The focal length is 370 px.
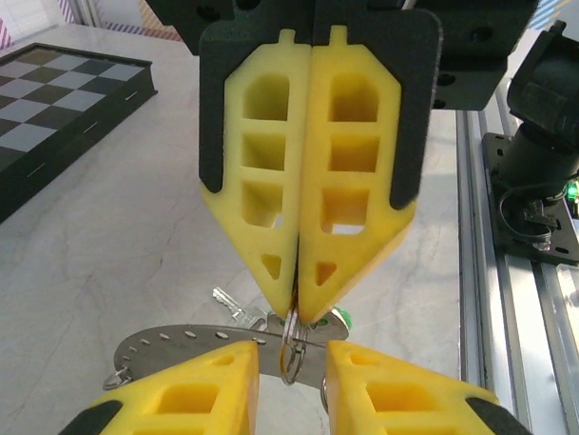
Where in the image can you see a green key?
[339,320]

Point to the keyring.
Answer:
(291, 357)

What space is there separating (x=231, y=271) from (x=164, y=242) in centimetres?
6.8

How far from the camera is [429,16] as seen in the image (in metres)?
0.074

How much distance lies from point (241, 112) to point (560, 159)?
13.74 inches

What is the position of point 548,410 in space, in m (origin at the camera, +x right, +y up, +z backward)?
(0.163, -0.121, -0.232)

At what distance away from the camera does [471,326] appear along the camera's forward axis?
27.5cm

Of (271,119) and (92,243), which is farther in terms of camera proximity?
(92,243)

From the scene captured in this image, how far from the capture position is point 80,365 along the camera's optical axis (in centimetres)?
23.8

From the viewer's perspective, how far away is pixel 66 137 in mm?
372

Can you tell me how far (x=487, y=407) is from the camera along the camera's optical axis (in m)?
0.061

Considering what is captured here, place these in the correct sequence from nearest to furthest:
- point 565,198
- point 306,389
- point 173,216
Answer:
1. point 306,389
2. point 173,216
3. point 565,198

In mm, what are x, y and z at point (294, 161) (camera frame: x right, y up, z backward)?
(1, 12, -83)

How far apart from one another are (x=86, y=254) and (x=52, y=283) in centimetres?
3.3

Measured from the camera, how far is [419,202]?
372mm

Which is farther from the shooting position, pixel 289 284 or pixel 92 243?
pixel 92 243

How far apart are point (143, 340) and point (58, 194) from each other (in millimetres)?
293

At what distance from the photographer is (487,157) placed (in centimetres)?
42.4

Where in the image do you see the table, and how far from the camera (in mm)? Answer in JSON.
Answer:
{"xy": [133, 228], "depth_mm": 327}

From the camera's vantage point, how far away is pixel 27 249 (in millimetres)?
304
